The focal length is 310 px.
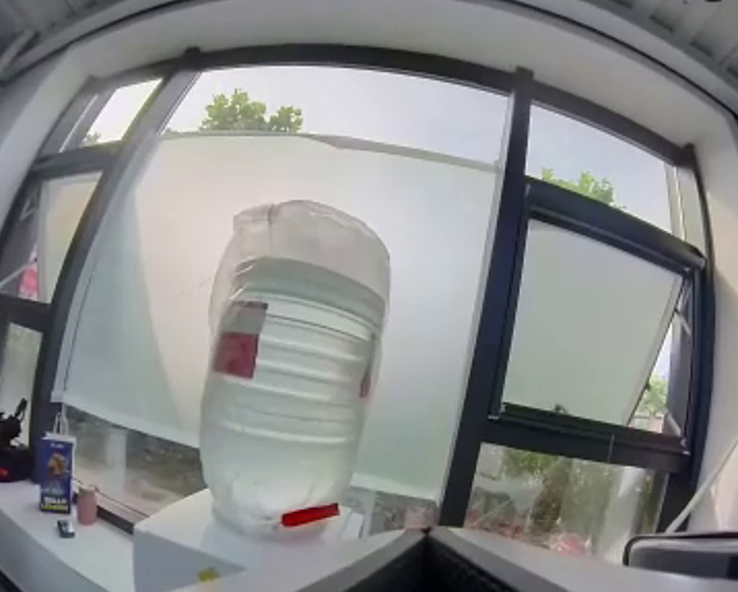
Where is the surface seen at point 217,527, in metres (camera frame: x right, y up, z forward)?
(-0.231, -0.306, 0.349)

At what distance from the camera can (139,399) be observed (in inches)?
40.09

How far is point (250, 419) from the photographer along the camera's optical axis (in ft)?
1.19

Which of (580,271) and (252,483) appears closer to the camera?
(252,483)

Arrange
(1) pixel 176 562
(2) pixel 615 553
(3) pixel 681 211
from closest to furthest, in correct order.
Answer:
1. (1) pixel 176 562
2. (2) pixel 615 553
3. (3) pixel 681 211

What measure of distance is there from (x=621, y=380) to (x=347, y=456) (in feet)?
3.51

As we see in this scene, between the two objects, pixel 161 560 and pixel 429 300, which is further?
pixel 429 300

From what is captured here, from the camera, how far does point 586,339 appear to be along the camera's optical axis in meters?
0.93

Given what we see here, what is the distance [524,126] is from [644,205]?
65.1 cm

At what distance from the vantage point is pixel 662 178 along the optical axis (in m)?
1.15

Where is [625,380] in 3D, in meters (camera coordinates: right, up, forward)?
(0.943, -0.265, 0.882)

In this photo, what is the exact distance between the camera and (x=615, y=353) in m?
0.91

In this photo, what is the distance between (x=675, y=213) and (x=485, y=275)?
44.33 inches

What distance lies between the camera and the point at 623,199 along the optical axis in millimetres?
1118

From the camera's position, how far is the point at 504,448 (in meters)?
0.85

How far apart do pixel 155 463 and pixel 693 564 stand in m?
1.40

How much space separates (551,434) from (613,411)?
34.8 cm

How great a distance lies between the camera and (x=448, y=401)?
2.917 feet

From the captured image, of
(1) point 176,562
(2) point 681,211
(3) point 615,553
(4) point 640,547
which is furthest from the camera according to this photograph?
(2) point 681,211

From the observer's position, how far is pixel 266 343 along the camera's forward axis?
388 mm

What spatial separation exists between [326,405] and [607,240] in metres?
1.20

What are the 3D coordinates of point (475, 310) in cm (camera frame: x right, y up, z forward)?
(33.2, -3.7, 95.1)

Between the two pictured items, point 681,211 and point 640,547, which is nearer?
point 640,547
